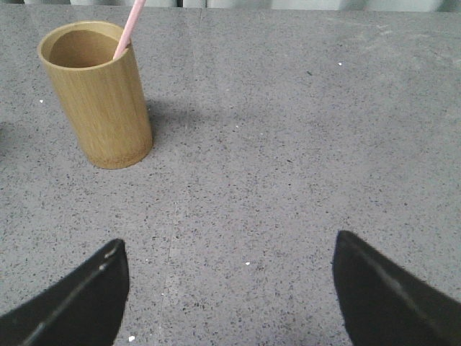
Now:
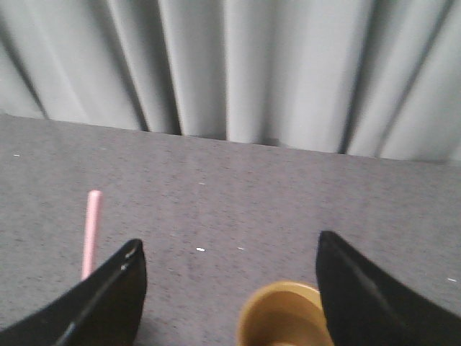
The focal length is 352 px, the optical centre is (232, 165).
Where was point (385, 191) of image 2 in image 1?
[208, 27]
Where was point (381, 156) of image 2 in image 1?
[209, 6]
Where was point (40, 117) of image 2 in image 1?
out of view
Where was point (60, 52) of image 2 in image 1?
out of view
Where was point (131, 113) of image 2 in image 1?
out of view
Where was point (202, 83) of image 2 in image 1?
out of view
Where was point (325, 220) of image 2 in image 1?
[156, 48]
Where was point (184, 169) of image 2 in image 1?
[25, 27]
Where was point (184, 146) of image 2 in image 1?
[27, 12]
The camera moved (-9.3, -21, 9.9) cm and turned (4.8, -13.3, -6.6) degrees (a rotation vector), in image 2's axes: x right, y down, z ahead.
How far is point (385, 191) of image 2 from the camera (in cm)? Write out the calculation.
In image 1: (208, 27)
Lens distortion: small
With the camera's turn undone = (208, 27) rotated by (-4.8, 13.3, 6.6) degrees = (304, 61)
Shift in y = 61 - 191 = -130 px
Pixels from centre = 61 - 165 = -104 px
Depth = (focal length · move down - pixels from centre · move ahead) / shift = (352 · (-21) - (-104) · 9.9) / (-130) = (-7392 - (-1029.6)) / (-130) = -6362.4 / (-130) = 48.9 cm
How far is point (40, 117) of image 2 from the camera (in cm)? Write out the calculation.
In image 1: out of view, so can't triangulate
Depth by eye ≈ 68.8 cm
